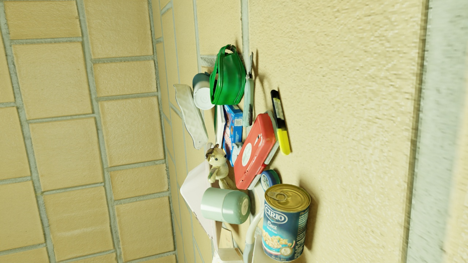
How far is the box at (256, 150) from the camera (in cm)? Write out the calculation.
Edge pixels: (273, 115), (237, 188)
Actual span across the view ≈ 17.0 cm
Span in pixels = √((273 - 237)² + (188 - 115)²) = 81 px
Focal length ≈ 340 px
Depth = focal length · actual span / span in pixels = 340 · 17.0 / 81 = 71.4 cm
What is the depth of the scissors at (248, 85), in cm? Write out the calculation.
Edge pixels: (251, 52), (247, 127)
Actual span across the view ≈ 15.4 cm
Span in pixels = √((251 - 247)² + (127 - 52)²) = 75 px
Depth = focal length · actual span / span in pixels = 340 · 15.4 / 75 = 69.8 cm
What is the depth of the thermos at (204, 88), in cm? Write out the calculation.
Edge pixels: (199, 73), (205, 110)
Actual span across the view ≈ 11.2 cm
Span in pixels = √((205 - 199)² + (110 - 73)²) = 37 px
Depth = focal length · actual span / span in pixels = 340 · 11.2 / 37 = 102.9 cm
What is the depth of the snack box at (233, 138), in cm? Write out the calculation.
Edge pixels: (233, 105), (232, 166)
Actual span across the view ≈ 16.2 cm
Span in pixels = √((233 - 232)² + (166 - 105)²) = 61 px
Depth = focal length · actual span / span in pixels = 340 · 16.2 / 61 = 90.3 cm
